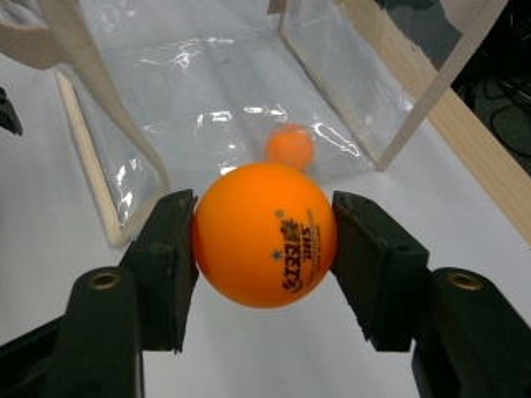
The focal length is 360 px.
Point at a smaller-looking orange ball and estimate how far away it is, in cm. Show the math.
Position in the image: (289, 145)
Edges: (270, 139), (313, 151)
Apparent size = √((313 − 270)² + (151 − 139)²) = 45 px
Actual size ≈ 3.6 cm
Depth = focal length × actual size ÷ apparent size = 360 × 3.6 ÷ 45 = 28.8 cm
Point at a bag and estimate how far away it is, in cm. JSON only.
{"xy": [188, 73], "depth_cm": 35.5}
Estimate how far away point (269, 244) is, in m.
0.077
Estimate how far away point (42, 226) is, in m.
0.254
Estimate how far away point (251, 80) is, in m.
0.365
